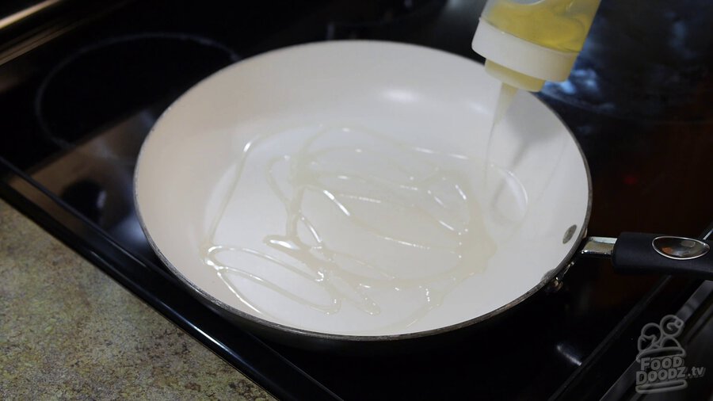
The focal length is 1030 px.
Measure how far the white ceramic pan interior at (360,190) and point (203,63) are from each other. In m, please. It's about 0.187 metres.
Give me the depth of the white ceramic pan interior at (360,190). In m, please. Maybe 0.712 metres.
From this vantage point, how far off is the white bottle cap at (520,59)? In m, please. 0.633 metres, roughly.
ok so point (116,251) and point (203,63), which one is further away from the camera in this shot Point (203,63), it's more distant.
